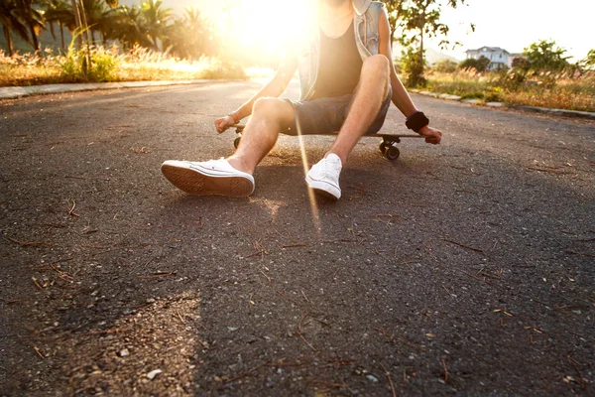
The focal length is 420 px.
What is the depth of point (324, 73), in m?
1.815
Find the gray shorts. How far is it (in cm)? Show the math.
Pixel: (330, 114)
Endpoints: (294, 119), (388, 110)
Span in pixels = √((388 − 294)² + (119 − 110)²) = 94 px
True span ≈ 38.5 cm
Depth = focal length × true span / span in pixels = 420 × 38.5 / 94 = 172.0 cm
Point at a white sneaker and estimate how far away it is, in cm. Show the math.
Pixel: (208, 178)
Endpoints: (161, 169), (253, 185)
Span in pixels = √((253 − 161)² + (185 − 169)²) = 93 px
True span ≈ 29.9 cm
Depth = focal length × true span / span in pixels = 420 × 29.9 / 93 = 135.0 cm
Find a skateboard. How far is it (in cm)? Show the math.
Pixel: (384, 146)
Endpoints: (237, 132), (423, 136)
Span in pixels = √((423 − 237)² + (136 − 132)²) = 186 px
True span ≈ 87.1 cm
Depth = focal length × true span / span in pixels = 420 × 87.1 / 186 = 196.7 cm
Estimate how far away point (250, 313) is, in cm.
91.2
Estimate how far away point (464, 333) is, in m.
0.885
